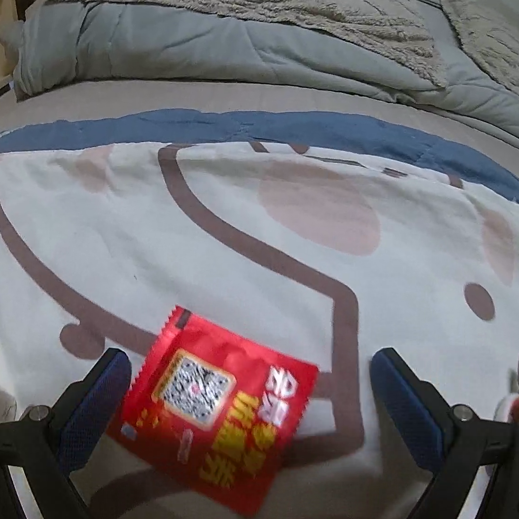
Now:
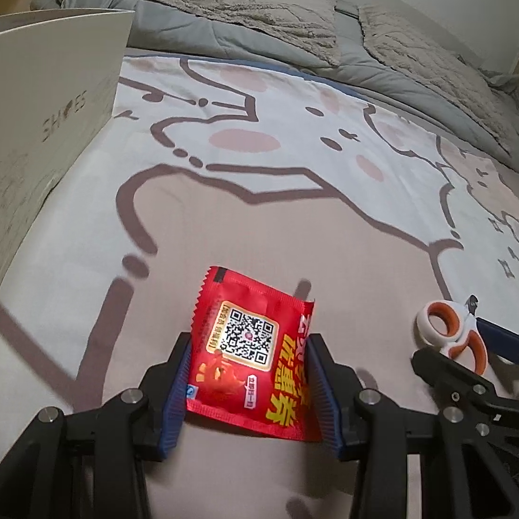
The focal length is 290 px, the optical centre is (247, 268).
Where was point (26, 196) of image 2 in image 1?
out of view
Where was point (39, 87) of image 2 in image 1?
out of view
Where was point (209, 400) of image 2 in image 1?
moved
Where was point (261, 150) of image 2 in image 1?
out of view
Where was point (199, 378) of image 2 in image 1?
moved
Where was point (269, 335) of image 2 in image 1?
moved
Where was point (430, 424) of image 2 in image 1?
on the gripper
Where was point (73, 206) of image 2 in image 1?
out of view
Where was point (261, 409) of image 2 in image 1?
moved
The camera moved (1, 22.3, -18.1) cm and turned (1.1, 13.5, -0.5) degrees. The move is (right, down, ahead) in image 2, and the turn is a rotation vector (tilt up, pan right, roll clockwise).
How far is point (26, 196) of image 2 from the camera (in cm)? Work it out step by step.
Same point in image 1: out of view, so can't triangulate
Depth ≈ 11.7 cm
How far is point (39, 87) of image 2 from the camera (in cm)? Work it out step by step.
Same point in image 1: out of view, so can't triangulate
Depth ≈ 8.9 cm
